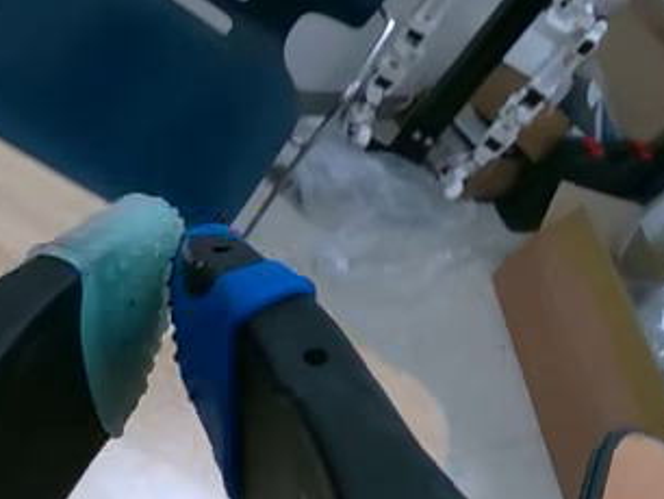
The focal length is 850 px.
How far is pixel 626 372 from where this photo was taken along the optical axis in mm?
1653

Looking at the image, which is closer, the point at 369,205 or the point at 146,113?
the point at 146,113

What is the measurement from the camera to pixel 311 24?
1.721 m

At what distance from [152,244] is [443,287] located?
179.5 centimetres

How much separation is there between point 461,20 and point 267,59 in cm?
63.7

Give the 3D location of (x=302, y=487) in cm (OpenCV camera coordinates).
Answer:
(-0.3, 2.2, 7.9)

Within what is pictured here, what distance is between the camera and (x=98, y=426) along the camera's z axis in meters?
0.112

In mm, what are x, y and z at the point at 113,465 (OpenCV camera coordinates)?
(-117, 116, 447)

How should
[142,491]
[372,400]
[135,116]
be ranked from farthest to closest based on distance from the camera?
[135,116], [142,491], [372,400]

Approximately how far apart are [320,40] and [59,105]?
2.720 ft

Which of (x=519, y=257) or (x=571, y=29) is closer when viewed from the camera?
(x=571, y=29)

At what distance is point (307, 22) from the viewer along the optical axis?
172.9 centimetres

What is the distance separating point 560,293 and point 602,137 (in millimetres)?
426

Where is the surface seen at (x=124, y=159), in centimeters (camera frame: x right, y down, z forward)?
(-25.1, -10.9, 100.6)

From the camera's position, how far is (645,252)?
1.918 m

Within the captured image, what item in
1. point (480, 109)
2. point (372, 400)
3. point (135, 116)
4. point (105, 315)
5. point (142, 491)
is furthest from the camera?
point (480, 109)

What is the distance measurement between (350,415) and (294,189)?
66.51 inches

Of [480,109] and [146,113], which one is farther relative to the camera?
[480,109]

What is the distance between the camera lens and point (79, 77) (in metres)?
1.059

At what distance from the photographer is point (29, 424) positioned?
0.091 m

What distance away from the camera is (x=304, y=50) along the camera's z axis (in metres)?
1.745

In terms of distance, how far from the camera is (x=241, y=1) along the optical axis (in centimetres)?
125.0

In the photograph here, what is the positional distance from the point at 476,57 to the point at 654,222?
0.609 m
